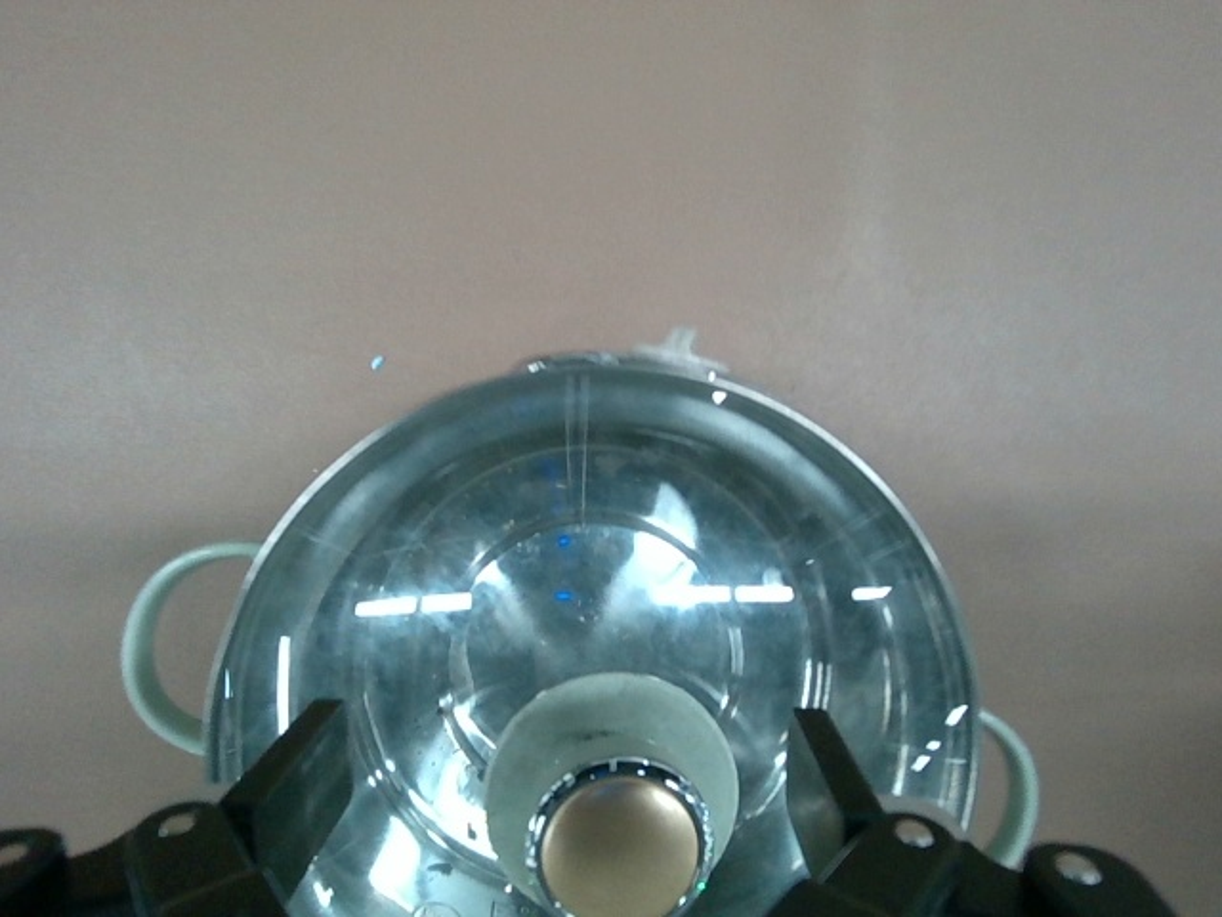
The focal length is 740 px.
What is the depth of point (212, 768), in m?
0.212
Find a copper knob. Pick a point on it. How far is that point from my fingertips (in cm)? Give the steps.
Where the fingertips would meet: at (570, 746), depth ≈ 16.4 cm
Copper knob: at (615, 845), depth ≈ 17.1 cm
Forward = object depth - fingertip depth = 17.1 - 16.4 = 0.7 cm
Right of the fingertips ≈ 1.0 cm
Down from the fingertips ≈ 2.6 cm
Total distance = √(forward² + right² + down²) = √(0.7² + 1.0² + 2.6²) = 2.9 cm
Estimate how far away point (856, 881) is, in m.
0.091
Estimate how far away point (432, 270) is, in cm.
35.5
